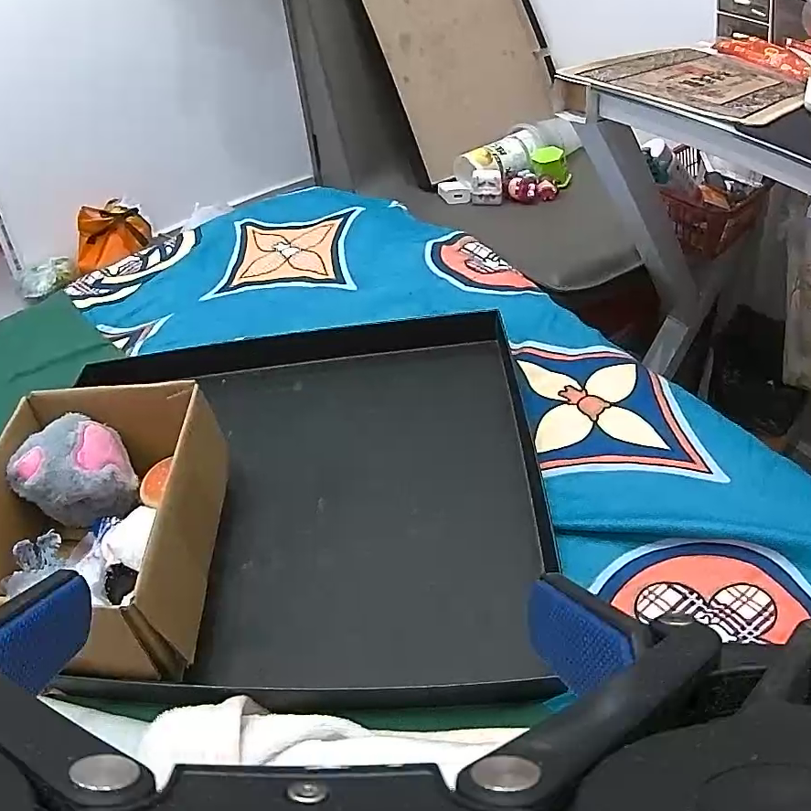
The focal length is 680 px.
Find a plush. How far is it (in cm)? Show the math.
Position in the image: (71, 466)
Endpoints: (46, 425), (94, 521)
Apparent span = √((94 - 46)² + (521 - 425)²) = 107 px
Actual span ≈ 7.9 cm
Depth = focal length · actual span / apparent span = 680 · 7.9 / 107 = 50.2 cm
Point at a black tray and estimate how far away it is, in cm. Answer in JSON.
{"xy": [381, 553], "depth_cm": 46.5}
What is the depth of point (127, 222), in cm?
159.3
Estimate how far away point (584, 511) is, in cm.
45.3
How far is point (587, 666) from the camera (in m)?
0.099
